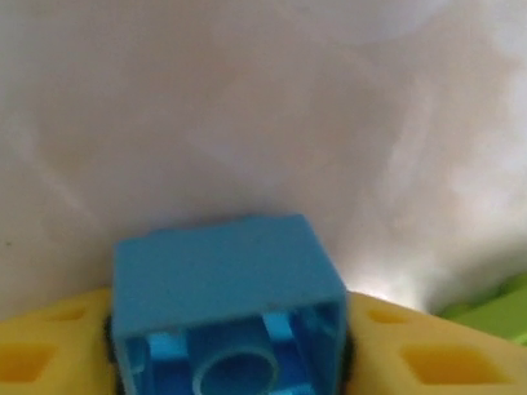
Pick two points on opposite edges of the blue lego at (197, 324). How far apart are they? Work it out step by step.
True size ≈ 3.3 cm
Endpoints: (113, 324), (346, 324)
Size in the image = 346 - 113 = 233 px
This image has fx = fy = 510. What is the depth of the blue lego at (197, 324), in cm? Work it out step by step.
Depth = focal length * true size / size in the image = 510 * 3.3 / 233 = 7.2 cm
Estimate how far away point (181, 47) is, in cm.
7.4
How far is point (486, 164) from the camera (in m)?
0.095
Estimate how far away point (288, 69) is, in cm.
7.9
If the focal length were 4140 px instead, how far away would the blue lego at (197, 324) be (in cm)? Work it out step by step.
Depth = focal length * true size / size in the image = 4140 * 3.3 / 233 = 58.6 cm
